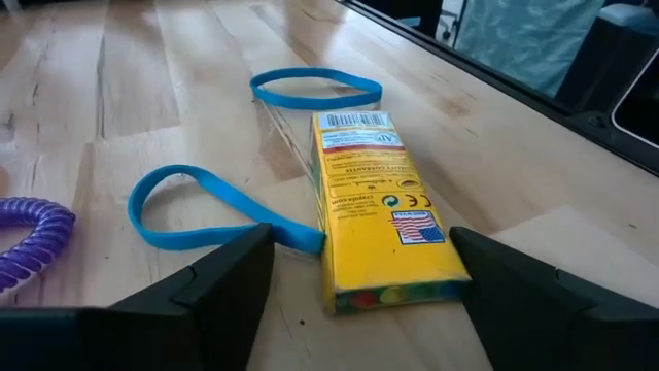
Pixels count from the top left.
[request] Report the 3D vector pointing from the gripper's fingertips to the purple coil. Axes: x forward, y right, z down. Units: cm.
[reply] (0.2, -10.7, -1.0)
